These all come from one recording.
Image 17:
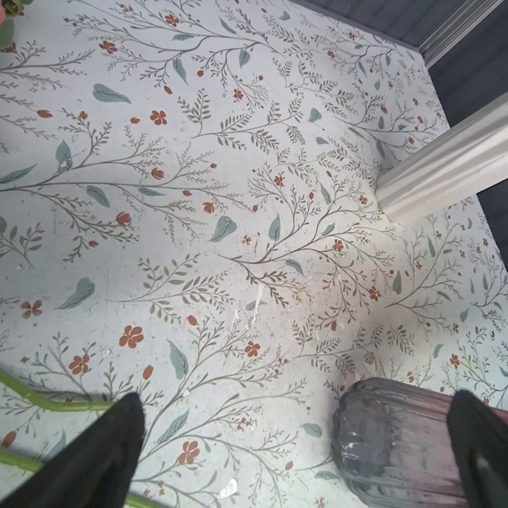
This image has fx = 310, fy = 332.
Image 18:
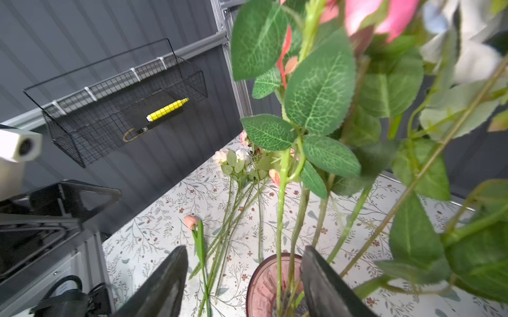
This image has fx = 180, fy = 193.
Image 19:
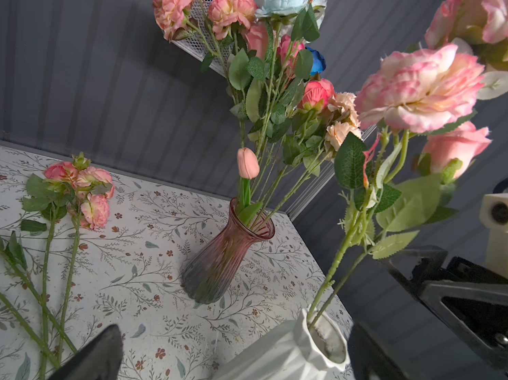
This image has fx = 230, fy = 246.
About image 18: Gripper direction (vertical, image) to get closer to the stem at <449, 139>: up.
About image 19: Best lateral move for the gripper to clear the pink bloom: left.
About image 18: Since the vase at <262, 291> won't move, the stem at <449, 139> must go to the left in the image to meet it.
